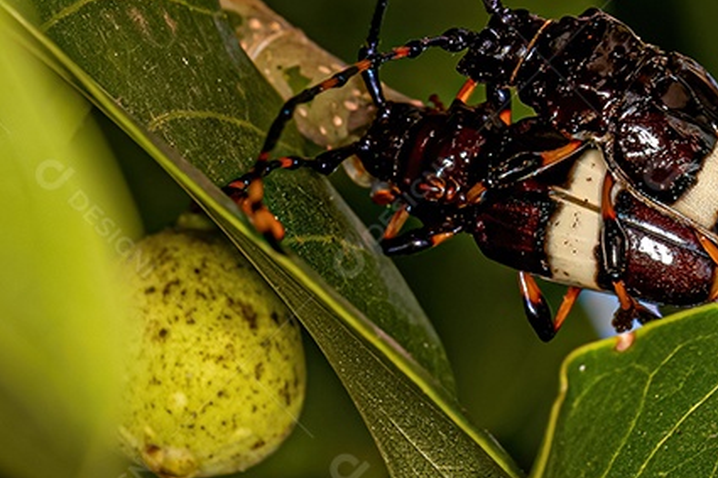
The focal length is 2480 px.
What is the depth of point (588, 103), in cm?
12.5
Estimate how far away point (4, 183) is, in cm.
8.2
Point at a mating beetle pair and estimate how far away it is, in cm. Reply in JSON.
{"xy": [583, 146], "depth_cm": 12.7}
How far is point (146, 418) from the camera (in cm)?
11.7
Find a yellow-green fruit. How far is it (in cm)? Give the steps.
Position in the image: (208, 362)
Opposite edges: (196, 235), (220, 473)
Span in pixels = √((220 − 196)² + (473 − 235)²) = 239 px
Physical span ≈ 1.1 cm
Distance from the camera = focal length × physical span / span in pixels = 2480 × 1.1 / 239 = 11.4 cm
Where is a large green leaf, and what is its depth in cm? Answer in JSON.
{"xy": [154, 24], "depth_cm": 10.8}
